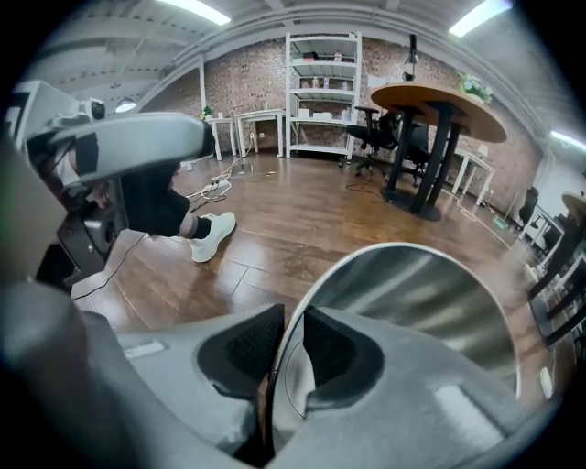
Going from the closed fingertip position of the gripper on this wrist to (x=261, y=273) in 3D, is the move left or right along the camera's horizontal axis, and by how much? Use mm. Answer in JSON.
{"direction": "left", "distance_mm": 103}

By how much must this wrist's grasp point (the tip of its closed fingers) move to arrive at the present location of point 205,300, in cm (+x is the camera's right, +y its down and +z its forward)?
(-26.1, 14.3, 24.5)

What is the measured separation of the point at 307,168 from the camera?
1.528 meters

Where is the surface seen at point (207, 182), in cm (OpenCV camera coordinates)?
(-87.1, -52.9, 119.7)

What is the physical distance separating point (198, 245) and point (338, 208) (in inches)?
28.38

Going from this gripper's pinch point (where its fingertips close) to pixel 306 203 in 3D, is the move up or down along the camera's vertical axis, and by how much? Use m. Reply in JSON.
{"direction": "up", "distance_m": 0.245}

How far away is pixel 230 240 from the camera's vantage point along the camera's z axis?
560mm

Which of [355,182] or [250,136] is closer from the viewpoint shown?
[355,182]

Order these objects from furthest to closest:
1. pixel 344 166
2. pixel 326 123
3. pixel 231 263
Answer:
pixel 326 123 → pixel 344 166 → pixel 231 263

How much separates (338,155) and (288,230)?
93.16 inches

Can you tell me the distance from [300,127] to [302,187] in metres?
1.992

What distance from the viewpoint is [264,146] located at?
2575mm

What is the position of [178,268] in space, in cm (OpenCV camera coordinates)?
(-44.7, 12.7, 43.0)

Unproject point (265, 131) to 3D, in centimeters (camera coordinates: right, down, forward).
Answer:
(-59.8, -210.4, 237.2)

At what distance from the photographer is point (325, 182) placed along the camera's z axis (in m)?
1.128

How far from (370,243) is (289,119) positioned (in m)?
2.086

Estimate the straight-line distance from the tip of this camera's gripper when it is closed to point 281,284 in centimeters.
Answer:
32.2

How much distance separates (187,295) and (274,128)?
3.003 m

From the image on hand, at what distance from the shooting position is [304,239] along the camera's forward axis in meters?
0.569

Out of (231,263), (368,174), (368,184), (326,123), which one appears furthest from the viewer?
(326,123)

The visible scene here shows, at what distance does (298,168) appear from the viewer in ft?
4.997

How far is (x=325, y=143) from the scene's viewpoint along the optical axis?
2250 millimetres

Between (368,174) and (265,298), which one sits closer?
(265,298)

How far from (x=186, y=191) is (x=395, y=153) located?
3217 mm

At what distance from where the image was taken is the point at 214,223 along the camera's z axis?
525mm

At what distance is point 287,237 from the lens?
57.7 centimetres

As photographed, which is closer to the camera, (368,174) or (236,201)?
(236,201)
